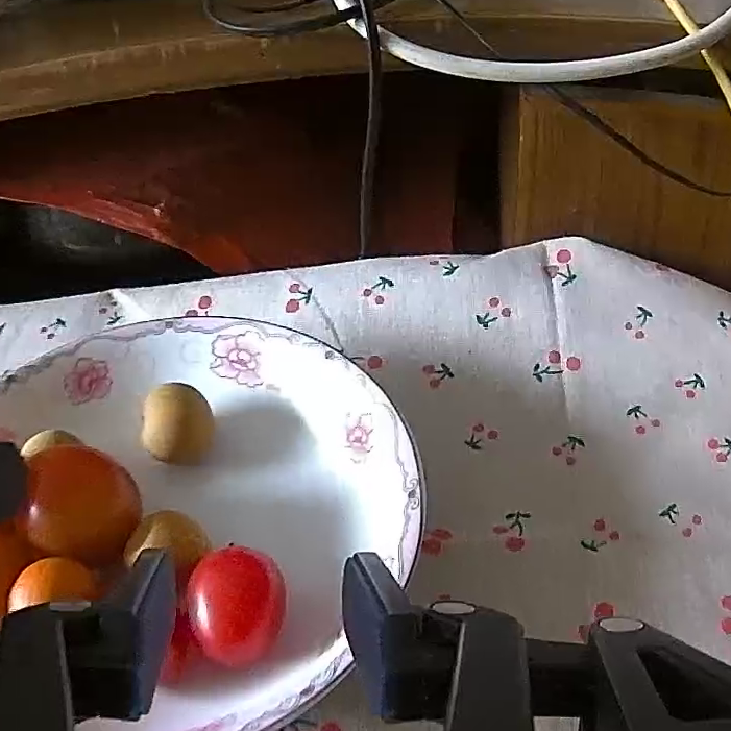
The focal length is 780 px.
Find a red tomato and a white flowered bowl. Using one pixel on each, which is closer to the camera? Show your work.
Red tomato: at (236, 589), depth ~ 21.1 cm
White flowered bowl: at (311, 472), depth ~ 26.5 cm
Compare the depths: 21.1 < 26.5
Closer: red tomato
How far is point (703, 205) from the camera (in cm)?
27.5
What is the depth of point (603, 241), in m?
0.304
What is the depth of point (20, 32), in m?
0.337
